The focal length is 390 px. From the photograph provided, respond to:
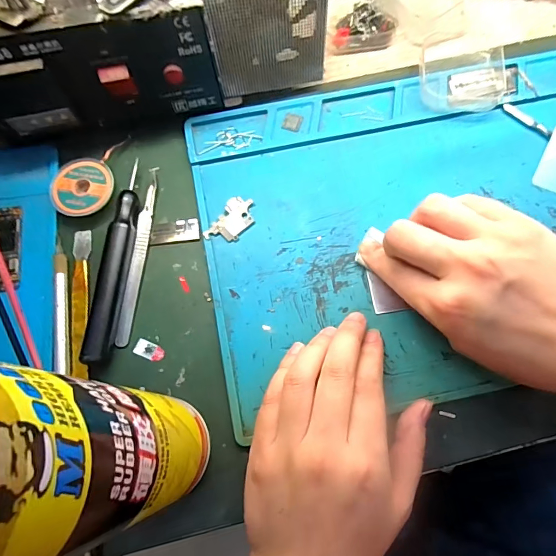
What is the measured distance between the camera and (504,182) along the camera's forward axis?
0.944 feet

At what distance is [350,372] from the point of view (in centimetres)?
21.4

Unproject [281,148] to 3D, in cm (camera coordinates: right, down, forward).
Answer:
(0.5, -9.7, 31.2)

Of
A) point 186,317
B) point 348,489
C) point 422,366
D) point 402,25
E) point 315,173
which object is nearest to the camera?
point 348,489

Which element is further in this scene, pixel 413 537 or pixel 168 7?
pixel 413 537

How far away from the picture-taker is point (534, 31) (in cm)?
33.6

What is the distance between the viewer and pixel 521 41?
0.332m

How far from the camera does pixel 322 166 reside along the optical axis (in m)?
0.305

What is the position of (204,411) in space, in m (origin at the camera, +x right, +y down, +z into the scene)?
(-0.046, 0.086, 0.247)

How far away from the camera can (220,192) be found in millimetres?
302

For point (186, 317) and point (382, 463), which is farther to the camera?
point (186, 317)

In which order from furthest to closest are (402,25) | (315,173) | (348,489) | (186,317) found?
(402,25) → (315,173) → (186,317) → (348,489)

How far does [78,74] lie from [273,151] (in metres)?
0.132

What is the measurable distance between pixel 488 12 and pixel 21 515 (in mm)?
453

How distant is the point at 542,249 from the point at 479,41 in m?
0.230

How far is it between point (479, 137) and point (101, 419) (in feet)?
1.037

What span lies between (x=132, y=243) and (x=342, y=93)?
20.0cm

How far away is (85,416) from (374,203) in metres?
0.234

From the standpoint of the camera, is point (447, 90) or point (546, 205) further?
point (447, 90)

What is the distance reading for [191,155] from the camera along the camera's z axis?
31.1cm

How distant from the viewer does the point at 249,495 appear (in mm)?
209

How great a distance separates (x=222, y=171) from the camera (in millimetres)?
309

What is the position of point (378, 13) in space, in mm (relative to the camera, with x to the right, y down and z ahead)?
(83, -212, 334)
